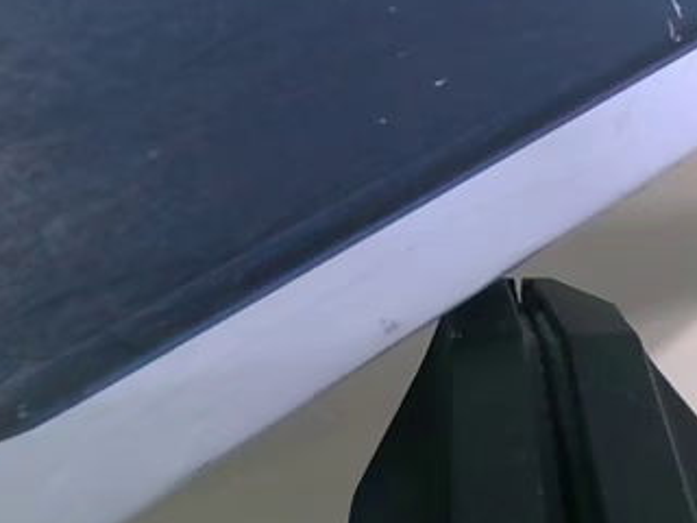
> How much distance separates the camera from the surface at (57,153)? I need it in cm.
8.2 centimeters
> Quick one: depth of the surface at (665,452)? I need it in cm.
6.5 centimeters
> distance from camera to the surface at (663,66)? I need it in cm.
9.3 centimeters
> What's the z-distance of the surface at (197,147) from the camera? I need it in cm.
8.5 centimeters
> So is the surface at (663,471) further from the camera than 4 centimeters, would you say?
yes
